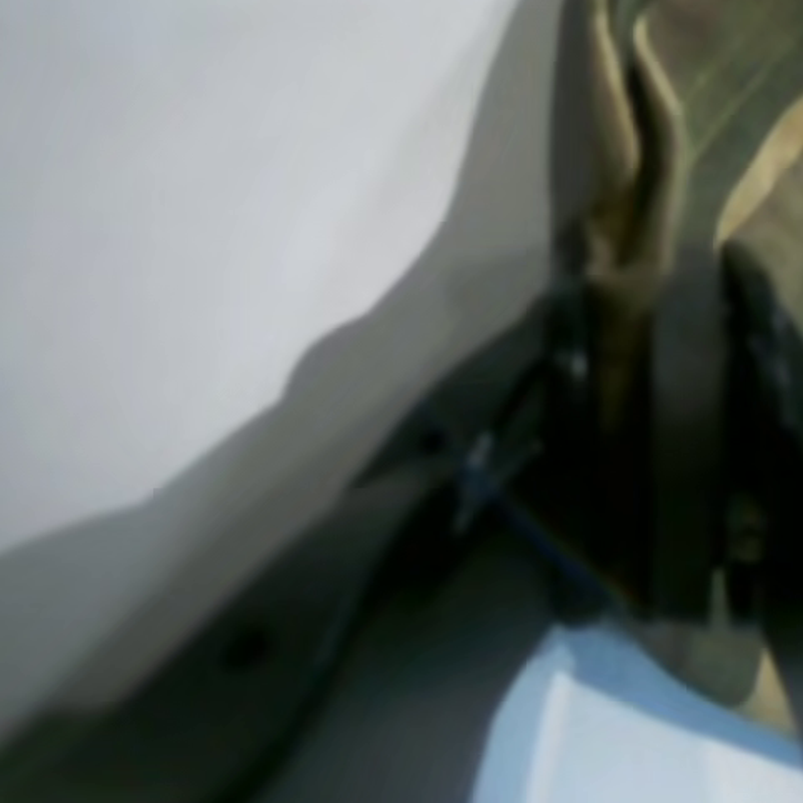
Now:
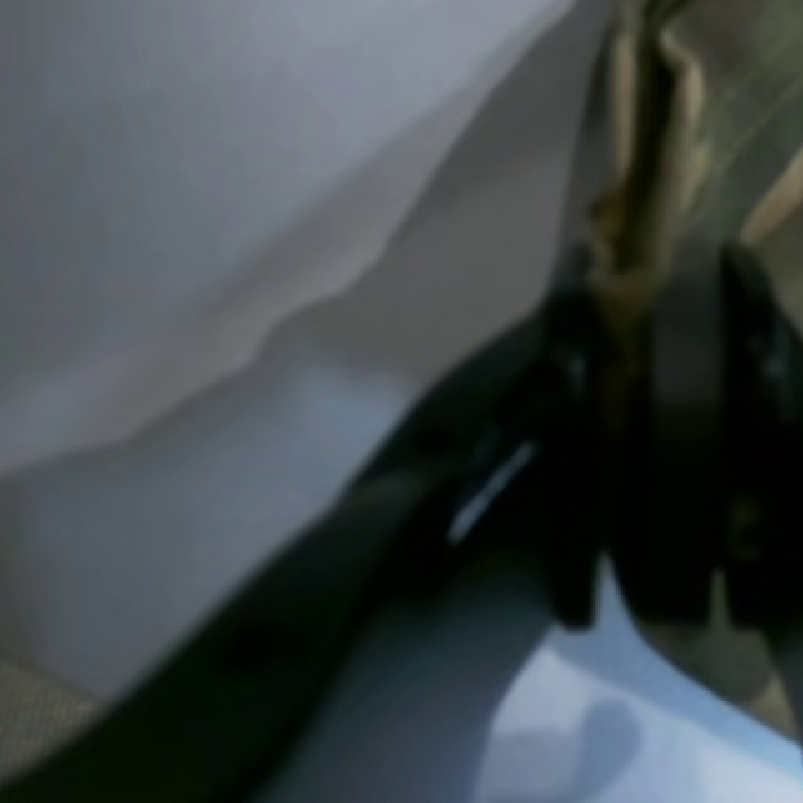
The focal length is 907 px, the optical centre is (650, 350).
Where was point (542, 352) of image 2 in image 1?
on the gripper
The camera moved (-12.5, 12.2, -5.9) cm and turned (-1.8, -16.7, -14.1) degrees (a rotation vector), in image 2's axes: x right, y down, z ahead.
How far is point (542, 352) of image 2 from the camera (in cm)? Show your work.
Match in image 1: it moves with the camera, so can't triangulate
Estimated depth: about 9.4 cm
